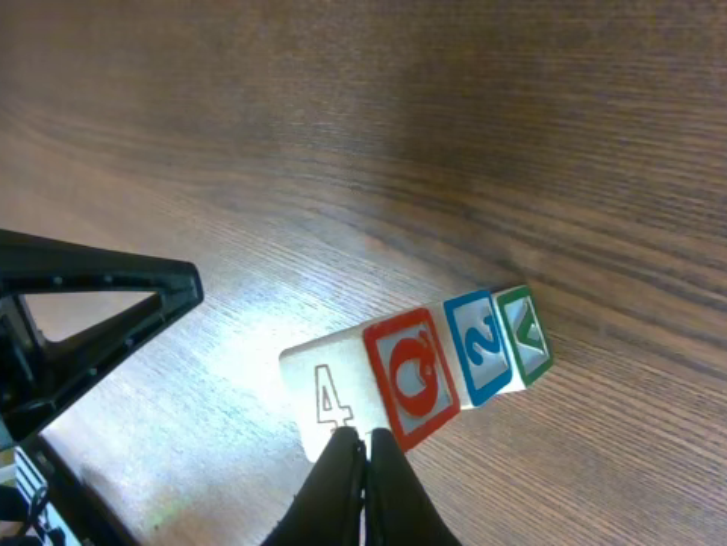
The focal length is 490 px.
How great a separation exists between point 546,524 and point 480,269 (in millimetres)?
98

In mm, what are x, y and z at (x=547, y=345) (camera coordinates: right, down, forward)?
(64, 25, 172)

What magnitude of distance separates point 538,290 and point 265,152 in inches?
5.98

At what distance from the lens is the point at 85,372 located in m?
0.170

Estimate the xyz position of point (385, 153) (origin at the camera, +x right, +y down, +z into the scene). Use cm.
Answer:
(0.9, -5.0, 20.6)

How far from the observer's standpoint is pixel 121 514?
1.368 ft

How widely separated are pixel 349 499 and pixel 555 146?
13.8cm

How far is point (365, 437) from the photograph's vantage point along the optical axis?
110 mm

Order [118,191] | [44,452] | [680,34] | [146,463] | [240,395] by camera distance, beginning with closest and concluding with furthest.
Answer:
[680,34] < [240,395] < [118,191] < [146,463] < [44,452]

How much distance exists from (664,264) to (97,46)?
0.379 m

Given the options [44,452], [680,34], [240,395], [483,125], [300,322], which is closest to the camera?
[680,34]

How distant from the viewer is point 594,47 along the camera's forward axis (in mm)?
153

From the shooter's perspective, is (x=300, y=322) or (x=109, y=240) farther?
(x=109, y=240)

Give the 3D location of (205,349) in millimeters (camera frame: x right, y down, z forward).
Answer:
(-99, 48, 307)

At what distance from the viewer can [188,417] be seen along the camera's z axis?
330 millimetres

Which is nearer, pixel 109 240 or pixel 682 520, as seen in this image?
pixel 682 520

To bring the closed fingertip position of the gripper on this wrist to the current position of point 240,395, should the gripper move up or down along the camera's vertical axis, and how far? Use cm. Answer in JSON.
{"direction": "down", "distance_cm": 3.8}

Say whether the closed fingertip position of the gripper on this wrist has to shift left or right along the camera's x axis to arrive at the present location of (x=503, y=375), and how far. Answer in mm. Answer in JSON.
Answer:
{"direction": "right", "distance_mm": 41}

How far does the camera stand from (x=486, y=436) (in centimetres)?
19.3

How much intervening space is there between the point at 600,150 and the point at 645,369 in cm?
7.1

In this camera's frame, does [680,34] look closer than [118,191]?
Yes

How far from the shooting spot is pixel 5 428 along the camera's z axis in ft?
0.508

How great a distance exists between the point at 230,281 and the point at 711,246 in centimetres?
22.6

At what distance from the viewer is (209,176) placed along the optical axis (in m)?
0.282

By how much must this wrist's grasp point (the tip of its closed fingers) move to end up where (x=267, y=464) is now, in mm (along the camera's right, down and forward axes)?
(-55, 76, 188)

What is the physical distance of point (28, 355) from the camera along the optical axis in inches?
6.43

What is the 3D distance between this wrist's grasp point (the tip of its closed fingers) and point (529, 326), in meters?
0.092
